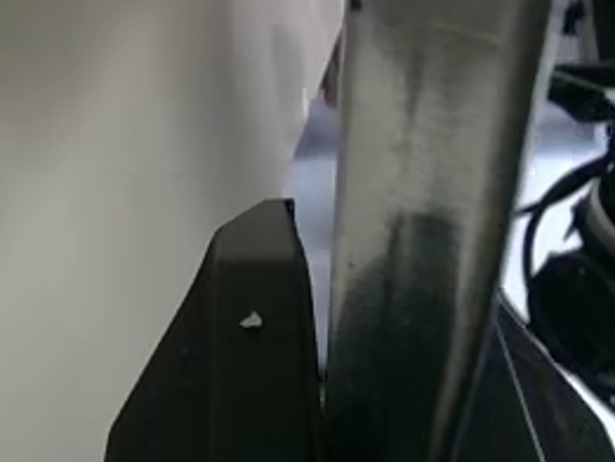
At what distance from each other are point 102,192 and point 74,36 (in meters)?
0.036

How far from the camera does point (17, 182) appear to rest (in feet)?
0.541

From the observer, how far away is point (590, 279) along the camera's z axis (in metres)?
0.463

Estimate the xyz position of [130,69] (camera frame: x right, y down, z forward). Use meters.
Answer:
(-0.042, -0.039, 0.219)

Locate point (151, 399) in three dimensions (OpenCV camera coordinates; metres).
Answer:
(-0.012, 0.013, 0.071)

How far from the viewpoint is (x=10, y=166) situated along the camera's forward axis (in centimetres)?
16.2

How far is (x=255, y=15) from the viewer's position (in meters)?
0.346

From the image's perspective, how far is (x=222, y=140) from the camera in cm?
30.2

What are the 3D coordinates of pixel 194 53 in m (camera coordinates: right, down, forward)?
(-0.033, -0.052, 0.269)

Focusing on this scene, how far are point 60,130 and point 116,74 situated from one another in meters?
0.034

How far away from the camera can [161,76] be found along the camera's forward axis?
24.0cm

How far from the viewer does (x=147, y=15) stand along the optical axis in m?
0.230

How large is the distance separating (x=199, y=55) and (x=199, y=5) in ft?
0.050

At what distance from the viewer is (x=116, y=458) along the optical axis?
0.220 feet

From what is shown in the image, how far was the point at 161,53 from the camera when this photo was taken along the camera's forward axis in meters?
0.240
